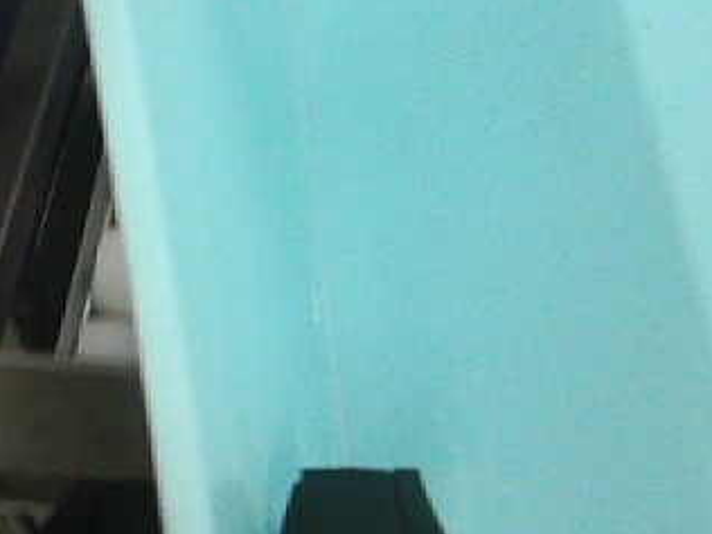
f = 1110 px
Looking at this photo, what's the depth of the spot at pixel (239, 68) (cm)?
about 17.1 cm
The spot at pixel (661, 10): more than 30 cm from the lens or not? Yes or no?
no
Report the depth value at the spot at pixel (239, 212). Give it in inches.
about 5.8 in
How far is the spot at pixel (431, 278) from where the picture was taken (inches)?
about 8.1 in
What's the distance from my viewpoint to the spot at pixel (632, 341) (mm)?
about 197 mm
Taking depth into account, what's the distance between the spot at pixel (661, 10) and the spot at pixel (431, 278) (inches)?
about 2.6 in
